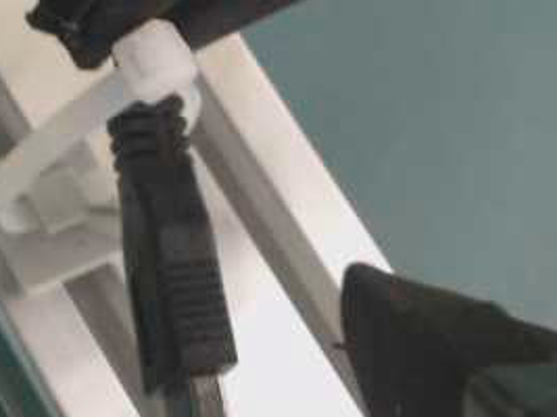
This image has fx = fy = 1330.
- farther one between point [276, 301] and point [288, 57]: point [288, 57]
